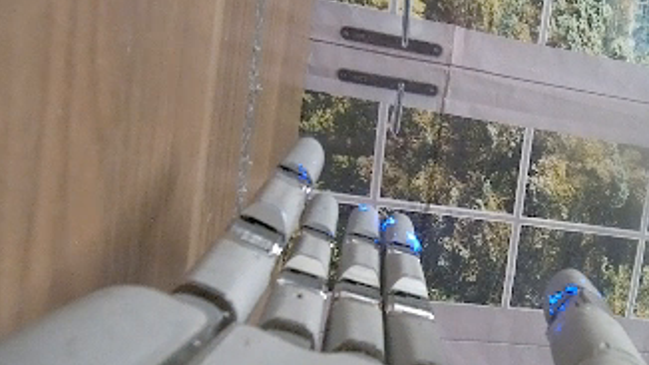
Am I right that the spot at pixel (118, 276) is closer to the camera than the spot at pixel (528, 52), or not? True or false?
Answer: true
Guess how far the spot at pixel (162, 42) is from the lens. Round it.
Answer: 7 in
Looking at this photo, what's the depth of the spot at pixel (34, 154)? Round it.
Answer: 5 in
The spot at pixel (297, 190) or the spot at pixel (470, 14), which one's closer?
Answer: the spot at pixel (297, 190)
